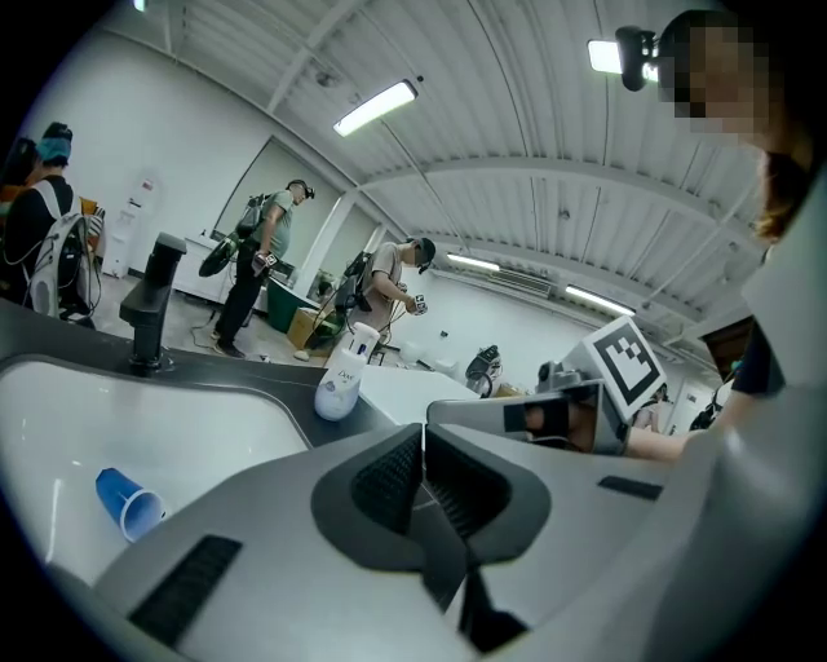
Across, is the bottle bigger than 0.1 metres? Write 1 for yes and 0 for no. 0
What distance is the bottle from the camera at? 0.282 metres.
